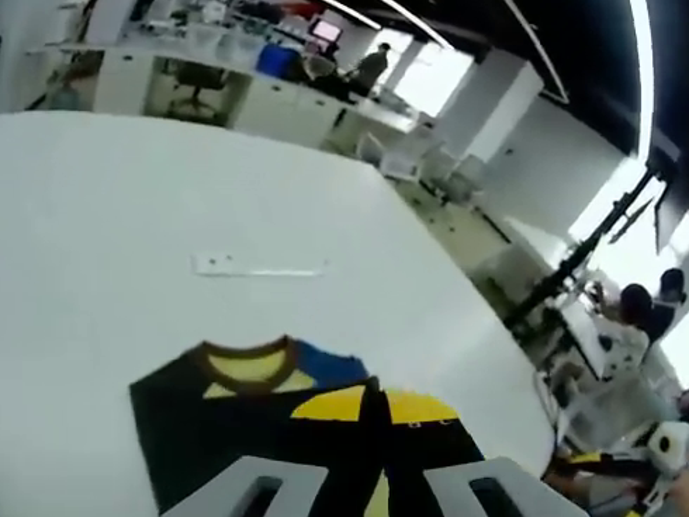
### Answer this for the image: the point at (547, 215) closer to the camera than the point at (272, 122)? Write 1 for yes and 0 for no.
0

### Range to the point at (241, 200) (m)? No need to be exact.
0.6

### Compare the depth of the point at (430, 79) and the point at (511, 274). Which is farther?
point at (430, 79)

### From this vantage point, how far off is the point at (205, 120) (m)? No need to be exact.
2.6

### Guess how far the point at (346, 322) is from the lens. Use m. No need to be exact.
0.5

